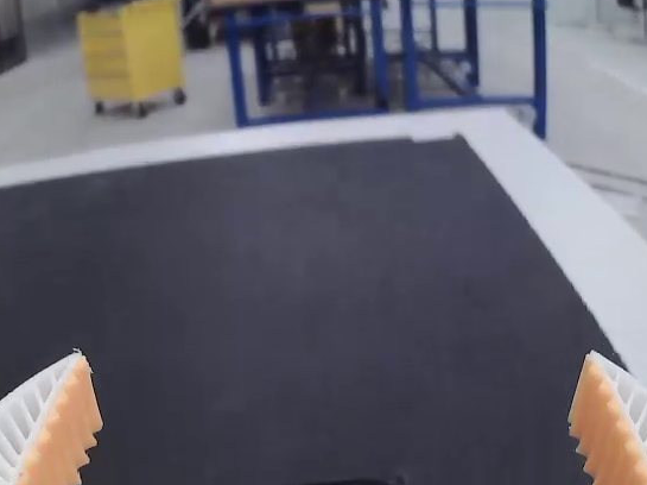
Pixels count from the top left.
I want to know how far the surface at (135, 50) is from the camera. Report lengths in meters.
4.028 m
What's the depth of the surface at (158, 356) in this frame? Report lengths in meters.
0.515 m
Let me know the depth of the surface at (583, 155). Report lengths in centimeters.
318.8 cm
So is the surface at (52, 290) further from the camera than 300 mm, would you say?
Yes
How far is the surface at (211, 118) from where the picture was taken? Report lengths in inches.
155.9 in
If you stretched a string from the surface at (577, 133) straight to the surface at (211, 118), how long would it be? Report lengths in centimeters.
221.6 cm
